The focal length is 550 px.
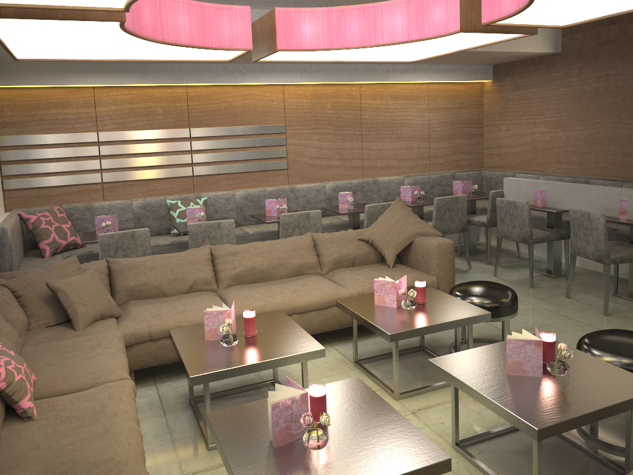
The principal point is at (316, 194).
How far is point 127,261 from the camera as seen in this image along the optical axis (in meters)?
3.64

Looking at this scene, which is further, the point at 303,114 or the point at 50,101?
the point at 303,114

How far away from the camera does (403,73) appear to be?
256 inches

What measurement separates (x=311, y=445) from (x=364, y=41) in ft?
6.61

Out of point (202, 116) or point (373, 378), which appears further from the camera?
point (202, 116)

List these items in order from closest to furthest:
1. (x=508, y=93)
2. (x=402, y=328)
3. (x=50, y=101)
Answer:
(x=402, y=328), (x=50, y=101), (x=508, y=93)

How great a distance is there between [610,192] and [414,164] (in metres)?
2.73

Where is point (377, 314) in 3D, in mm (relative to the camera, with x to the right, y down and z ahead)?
(346, 682, 3108)

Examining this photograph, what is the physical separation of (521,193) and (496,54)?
1.58 metres

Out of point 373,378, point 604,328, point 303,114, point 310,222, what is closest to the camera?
point 373,378

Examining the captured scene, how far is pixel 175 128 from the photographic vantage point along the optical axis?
5697 mm

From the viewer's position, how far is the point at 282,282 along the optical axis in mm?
3883

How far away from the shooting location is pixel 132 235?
4.21 metres

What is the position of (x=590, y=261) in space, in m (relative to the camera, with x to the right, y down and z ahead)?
(2.65, 0.65, 5.29)

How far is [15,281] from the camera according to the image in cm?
320

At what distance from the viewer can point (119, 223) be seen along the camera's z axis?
5414mm

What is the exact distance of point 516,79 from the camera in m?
6.64

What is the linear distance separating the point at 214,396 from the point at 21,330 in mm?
1100

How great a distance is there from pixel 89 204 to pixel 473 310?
384 centimetres

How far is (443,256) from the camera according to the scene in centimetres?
394

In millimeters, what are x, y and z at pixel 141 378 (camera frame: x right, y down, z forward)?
(-1077, 1132, 3357)

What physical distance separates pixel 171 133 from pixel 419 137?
10.0 feet

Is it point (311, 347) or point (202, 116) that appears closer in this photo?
point (311, 347)
